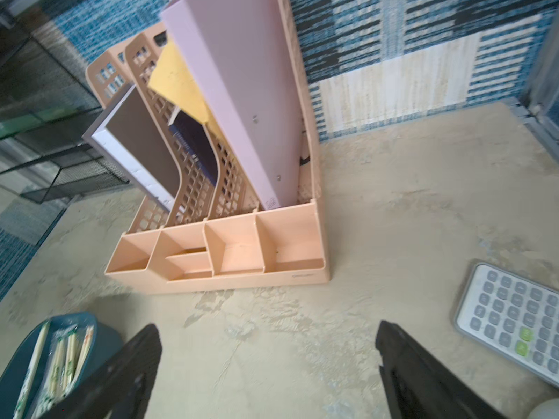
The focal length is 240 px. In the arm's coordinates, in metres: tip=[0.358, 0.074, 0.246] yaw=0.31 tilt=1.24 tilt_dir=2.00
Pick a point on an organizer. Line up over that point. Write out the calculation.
Organizer: at (219, 243)
Going straight down, the gripper lands at: (337, 408)
Offset right in the picture ≈ -0.143 m
Offset up in the picture ≈ 0.190 m
Picture right, in the arm's axes = (cos(yaw), sin(yaw)) = (cos(0.31), sin(0.31)) = (0.952, 0.305)
Picture up, in the arm's axes = (-sin(yaw), cos(yaw)) = (-0.305, 0.952)
Move = offset right × picture right + offset up × picture up = -0.143 × (0.952, 0.305) + 0.190 × (-0.305, 0.952) = (-0.194, 0.137) m
Goal = tip + move = (0.358, 0.074) + (-0.194, 0.137) = (0.164, 0.211) m
Length of the move = √((-0.194)² + 0.137²) = 0.237 m
Already lined up (within 0.02 m)? 0.237 ≥ 0.02, so no
